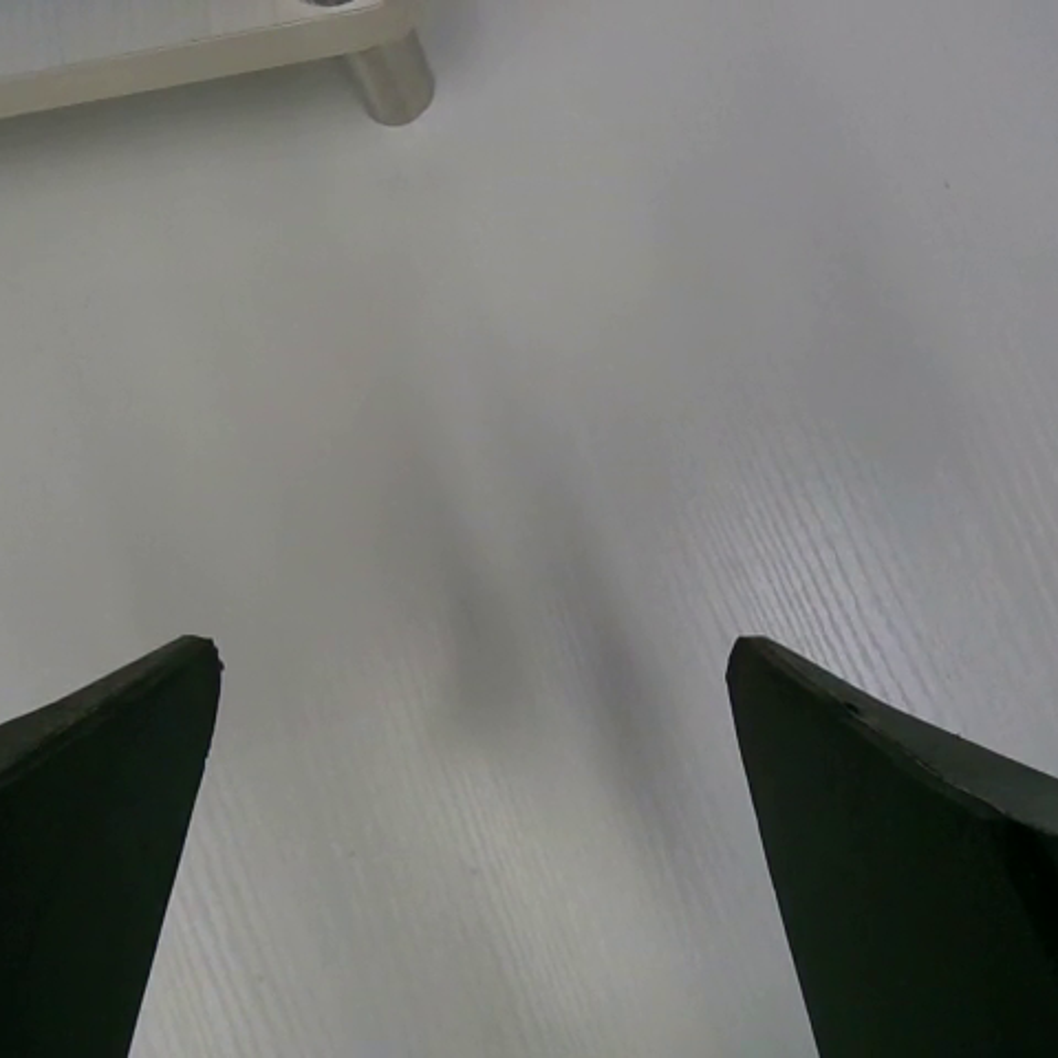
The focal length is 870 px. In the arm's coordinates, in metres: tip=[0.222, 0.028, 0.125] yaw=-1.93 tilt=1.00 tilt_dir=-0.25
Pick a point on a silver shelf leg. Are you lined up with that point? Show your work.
Silver shelf leg: at (393, 76)
Where the gripper would land if lowered straight down: (541, 647)
Offset right in the picture: about -0.040 m
Offset up in the picture: about 0.168 m
Picture right, in the arm's axes = (cos(yaw), sin(yaw)) = (cos(-1.93), sin(-1.93)) = (-0.352, -0.936)
Picture up, in the arm's axes = (-sin(yaw), cos(yaw)) = (0.936, -0.352)
Move = offset right * picture right + offset up * picture up = -0.040 * (-0.352, -0.936) + 0.168 * (0.936, -0.352) = (0.171, -0.022) m
Target = tip + move = (0.222, 0.028) + (0.171, -0.022) = (0.393, 0.006) m
Distance to move = sqrt(0.171^2 + (-0.022)^2) = 0.172 m
Lined up (within 0.02 m)? 0.172 >= 0.02, so no
